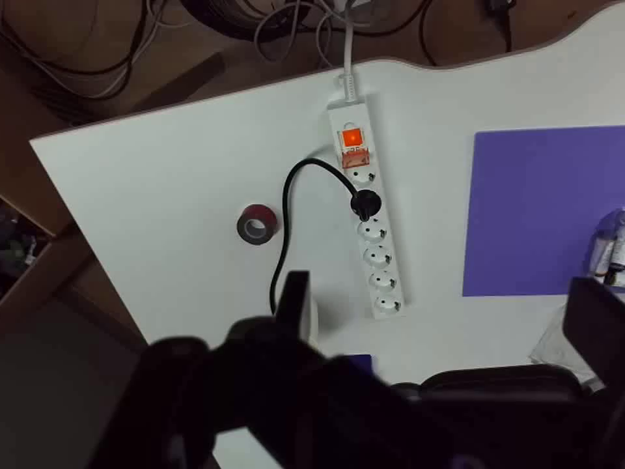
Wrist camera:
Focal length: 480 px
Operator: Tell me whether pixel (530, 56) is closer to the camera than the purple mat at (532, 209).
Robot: Yes
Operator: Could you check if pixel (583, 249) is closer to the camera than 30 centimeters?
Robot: No
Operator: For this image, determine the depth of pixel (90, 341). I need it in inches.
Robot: 64.1 inches.
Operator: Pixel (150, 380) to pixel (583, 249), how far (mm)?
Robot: The distance is about 694 millimeters.
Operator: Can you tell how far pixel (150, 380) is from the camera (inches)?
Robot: 3.9 inches from the camera.
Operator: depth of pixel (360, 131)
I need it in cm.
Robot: The depth is 57.3 centimeters.
